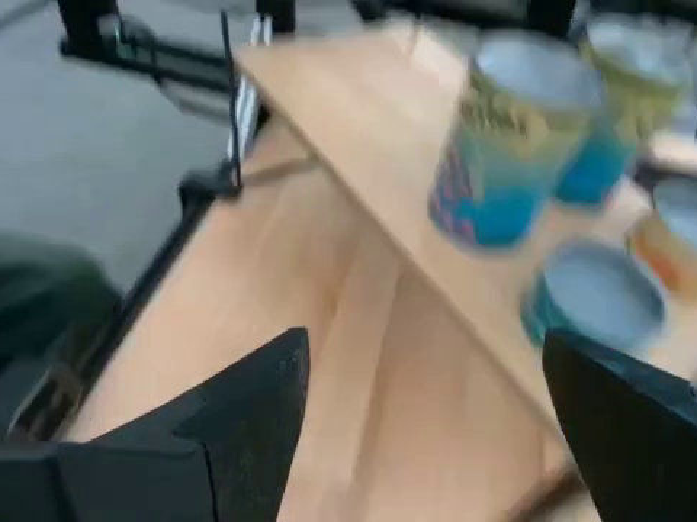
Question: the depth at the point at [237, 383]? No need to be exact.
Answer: Roughly 8 cm.

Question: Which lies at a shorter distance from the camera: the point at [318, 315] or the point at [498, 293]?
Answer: The point at [498, 293] sits closer.

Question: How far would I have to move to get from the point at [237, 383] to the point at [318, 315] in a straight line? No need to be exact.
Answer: About 33 cm, straight-line.

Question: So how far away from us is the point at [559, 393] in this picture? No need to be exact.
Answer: Around 10 cm.

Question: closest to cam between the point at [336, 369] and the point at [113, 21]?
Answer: The point at [336, 369], it seems.

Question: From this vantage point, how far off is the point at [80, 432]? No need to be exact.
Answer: Roughly 33 cm.

